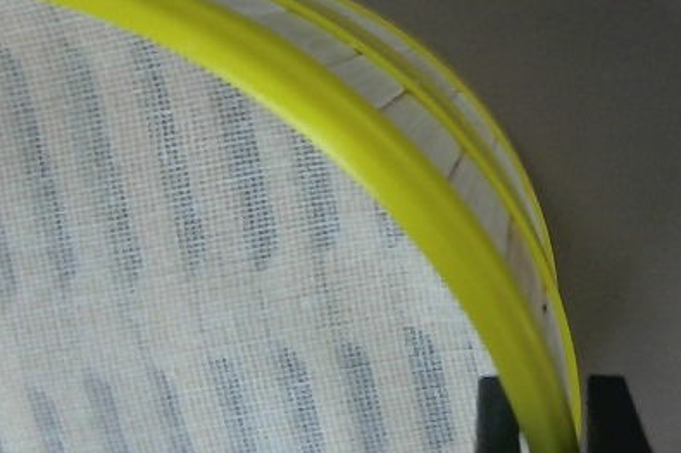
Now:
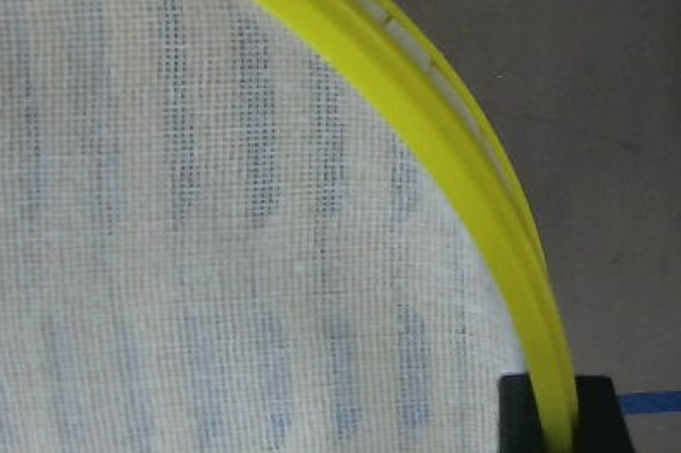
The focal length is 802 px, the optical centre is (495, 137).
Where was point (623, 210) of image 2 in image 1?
out of view
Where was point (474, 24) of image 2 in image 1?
out of view
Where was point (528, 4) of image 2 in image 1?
out of view
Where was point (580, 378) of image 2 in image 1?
on the gripper
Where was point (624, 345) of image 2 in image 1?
out of view
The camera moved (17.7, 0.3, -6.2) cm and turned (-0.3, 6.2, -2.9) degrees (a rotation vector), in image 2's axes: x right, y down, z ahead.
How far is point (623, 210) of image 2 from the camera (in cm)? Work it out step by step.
Same point in image 1: out of view, so can't triangulate
Estimated depth ≈ 33.1 cm
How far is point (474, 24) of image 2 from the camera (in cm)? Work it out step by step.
Same point in image 1: out of view, so can't triangulate
Estimated depth ≈ 31.4 cm
